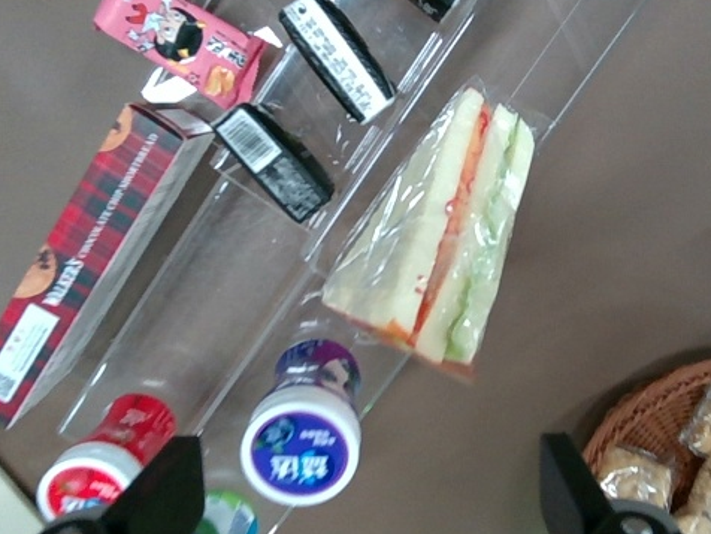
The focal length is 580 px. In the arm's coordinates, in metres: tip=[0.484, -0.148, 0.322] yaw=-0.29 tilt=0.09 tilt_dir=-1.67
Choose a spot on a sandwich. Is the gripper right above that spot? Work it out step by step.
Sandwich: at (414, 278)
Spot straight below the gripper: (385, 338)
Error right in the picture ≈ 0.012 m
Error up in the picture ≈ 0.020 m
Picture right, in the arm's axes = (cos(yaw), sin(yaw)) = (cos(-0.29), sin(-0.29)) = (0.958, -0.286)
Picture up, in the arm's axes = (-sin(yaw), cos(yaw)) = (0.286, 0.958)
Move = error right · picture right + error up · picture up = 0.012 · (0.958, -0.286) + 0.020 · (0.286, 0.958) = (0.017, 0.016) m
Target = tip + move = (0.484, -0.148) + (0.017, 0.016) = (0.501, -0.132) m
Distance to move = √(0.017² + 0.016²) = 0.023 m
Lined up (within 0.02 m)? 0.023 ≥ 0.02, so no
